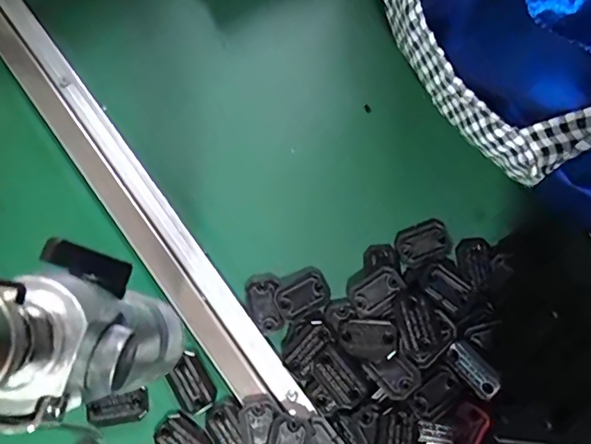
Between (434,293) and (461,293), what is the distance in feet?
0.067

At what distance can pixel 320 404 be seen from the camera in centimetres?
35.3

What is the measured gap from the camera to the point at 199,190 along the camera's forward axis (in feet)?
1.557

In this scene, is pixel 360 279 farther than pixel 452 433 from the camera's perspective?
Yes

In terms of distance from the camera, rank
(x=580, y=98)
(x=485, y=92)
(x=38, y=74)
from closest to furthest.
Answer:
(x=580, y=98) → (x=485, y=92) → (x=38, y=74)

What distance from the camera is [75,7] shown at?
0.435m

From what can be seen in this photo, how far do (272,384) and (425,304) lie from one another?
123 mm

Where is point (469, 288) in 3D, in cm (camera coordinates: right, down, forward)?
(13.0, 5.0, 37.3)

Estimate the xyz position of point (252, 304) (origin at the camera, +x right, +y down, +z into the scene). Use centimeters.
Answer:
(-3.2, 6.1, 37.4)

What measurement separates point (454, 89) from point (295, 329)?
0.196m

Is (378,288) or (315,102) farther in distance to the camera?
(315,102)

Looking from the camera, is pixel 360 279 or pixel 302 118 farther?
pixel 302 118

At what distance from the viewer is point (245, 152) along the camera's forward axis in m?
0.483

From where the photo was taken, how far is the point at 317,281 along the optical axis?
0.378 meters

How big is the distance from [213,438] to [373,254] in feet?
0.577

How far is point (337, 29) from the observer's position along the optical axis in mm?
461

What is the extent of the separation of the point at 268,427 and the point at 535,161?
9.44 inches

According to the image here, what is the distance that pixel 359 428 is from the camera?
0.335 meters

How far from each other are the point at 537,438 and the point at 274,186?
0.997 feet

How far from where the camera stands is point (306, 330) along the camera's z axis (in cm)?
36.5

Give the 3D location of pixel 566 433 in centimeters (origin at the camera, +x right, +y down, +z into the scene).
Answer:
(18.6, 14.5, 34.4)

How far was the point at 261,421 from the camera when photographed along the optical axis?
347 mm

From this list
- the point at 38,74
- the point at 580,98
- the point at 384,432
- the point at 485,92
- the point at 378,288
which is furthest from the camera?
the point at 38,74
